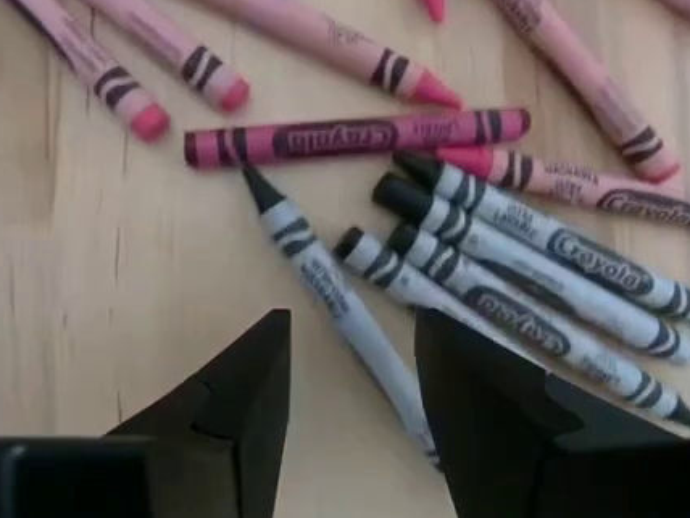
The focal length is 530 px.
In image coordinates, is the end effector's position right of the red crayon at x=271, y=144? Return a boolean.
true
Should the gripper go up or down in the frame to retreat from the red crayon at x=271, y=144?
down
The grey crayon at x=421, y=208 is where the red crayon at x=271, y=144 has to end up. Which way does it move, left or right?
right
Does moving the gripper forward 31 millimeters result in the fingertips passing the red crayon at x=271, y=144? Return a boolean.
true
